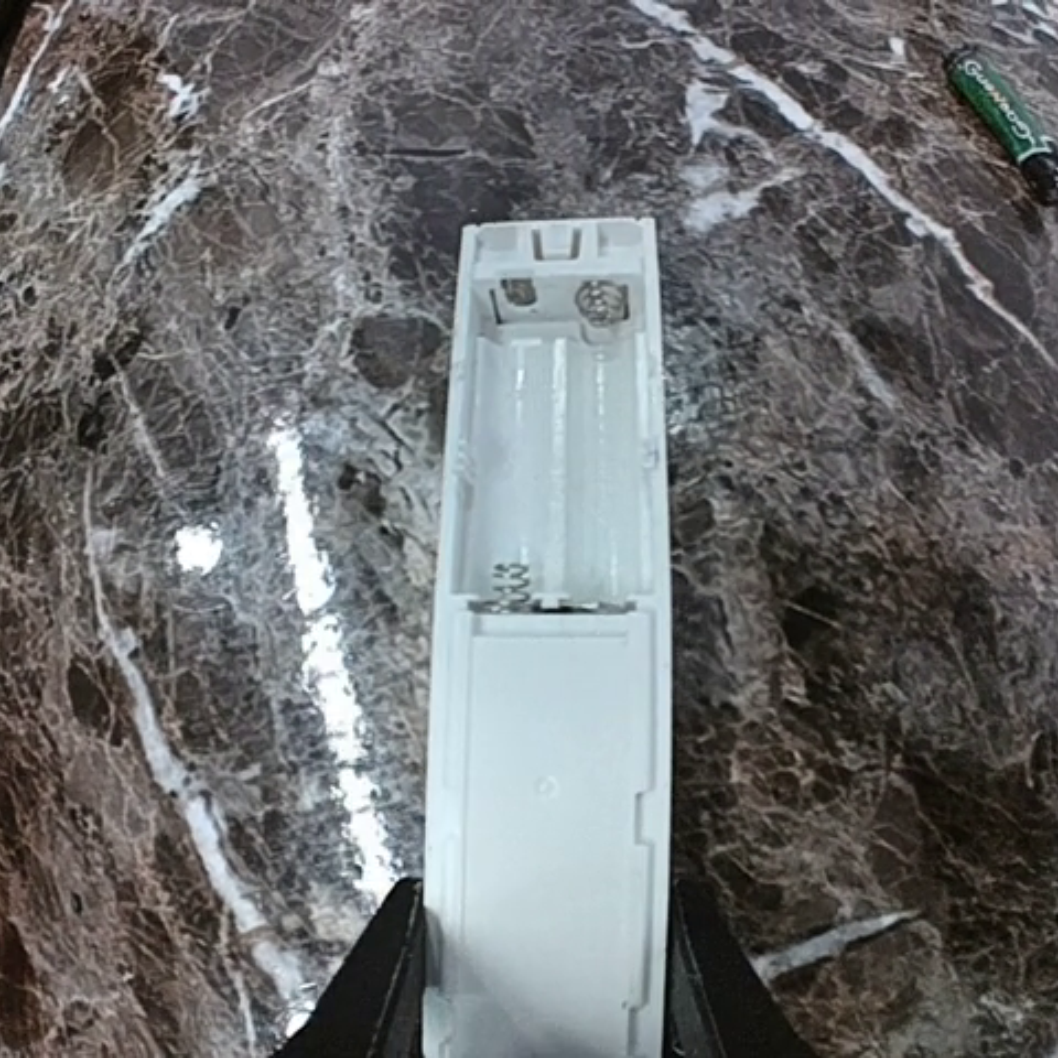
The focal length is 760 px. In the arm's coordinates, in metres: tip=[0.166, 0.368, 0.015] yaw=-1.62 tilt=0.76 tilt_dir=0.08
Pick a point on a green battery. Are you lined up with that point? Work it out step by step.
Green battery: pixel (977, 82)
Going straight down, the gripper lands at: (546, 914)
Offset right in the image: about 0.095 m
Offset up in the image: about 0.151 m
Image right, in the arm's axes = (cos(yaw), sin(yaw)) = (cos(-1.62), sin(-1.62)) = (-0.049, -0.999)
Image up, in the arm's axes = (-sin(yaw), cos(yaw)) = (0.999, -0.049)
Move = offset right * image right + offset up * image up = 0.095 * (-0.049, -0.999) + 0.151 * (0.999, -0.049) = (0.146, -0.102) m
Target = tip + move = (0.166, 0.368) + (0.146, -0.102) = (0.312, 0.266) m
Length of the move = sqrt(0.146^2 + (-0.102)^2) = 0.178 m
Lined up (within 0.02 m)? 0.178 >= 0.02, so no
